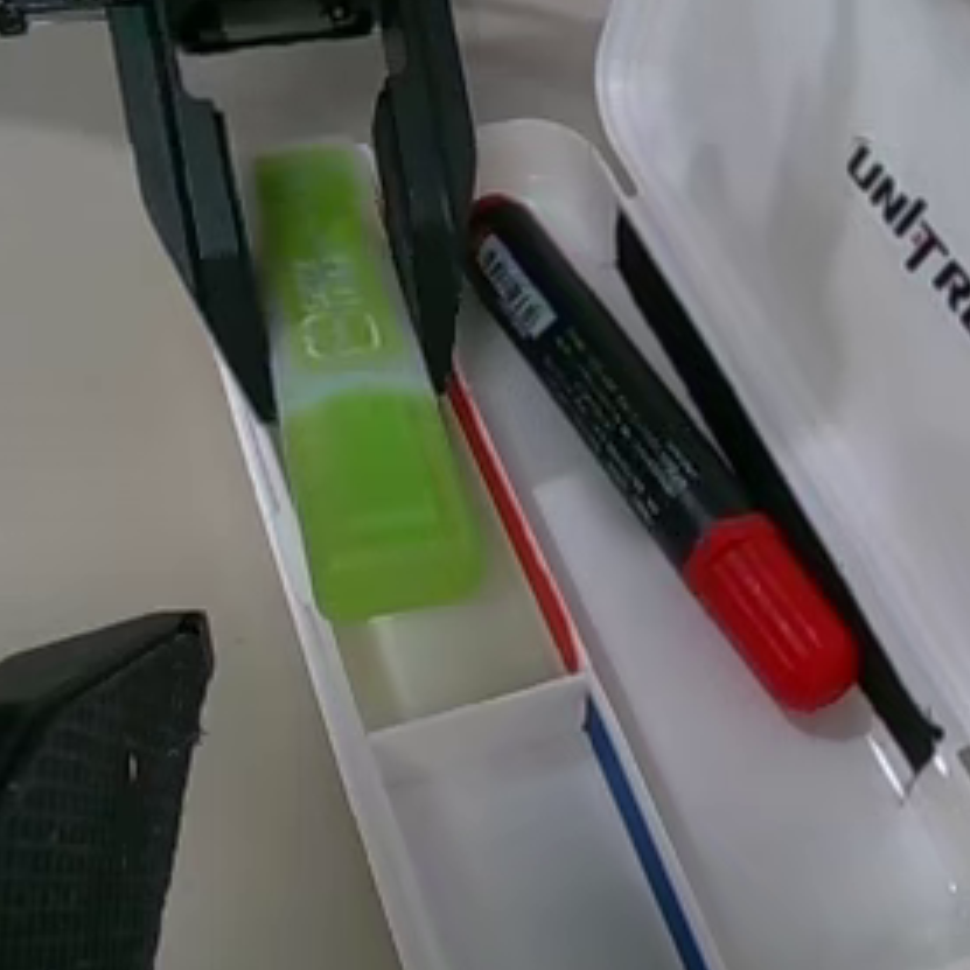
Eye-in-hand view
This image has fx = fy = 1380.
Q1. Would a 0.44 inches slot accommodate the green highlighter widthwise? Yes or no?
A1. no

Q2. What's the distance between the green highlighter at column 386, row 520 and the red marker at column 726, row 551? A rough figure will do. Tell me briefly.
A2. I get 2 inches.

